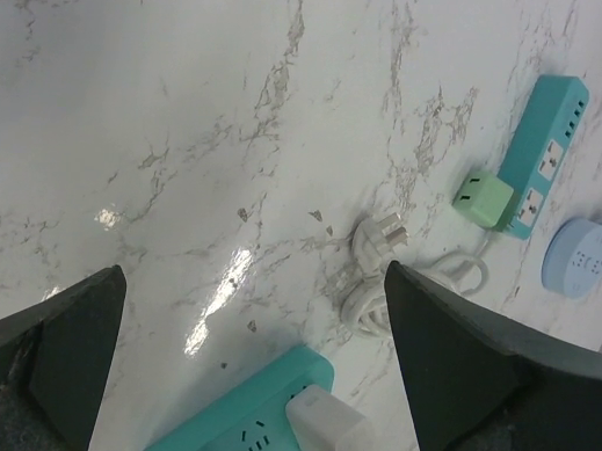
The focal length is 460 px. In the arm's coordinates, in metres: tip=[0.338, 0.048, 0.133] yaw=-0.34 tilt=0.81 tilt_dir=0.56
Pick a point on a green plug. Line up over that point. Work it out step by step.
Green plug: pixel (485, 195)
Spot straight below the gripper: (133, 202)
Error right in the image: about 0.304 m
Error up in the image: about -0.030 m
Image right, in the arm's axes = (cos(yaw), sin(yaw)) = (cos(-0.34), sin(-0.34)) = (0.943, -0.333)
Image up, in the arm's axes = (-sin(yaw), cos(yaw)) = (0.333, 0.943)
Move = error right * image right + error up * image up = 0.304 * (0.943, -0.333) + (-0.030) * (0.333, 0.943) = (0.277, -0.130) m
New position = tip + move = (0.338, 0.048) + (0.277, -0.130) = (0.615, -0.082) m
Distance to move = sqrt(0.277^2 + (-0.130)^2) = 0.306 m
Lined up already (within 0.02 m)? 0.306 >= 0.02, so no
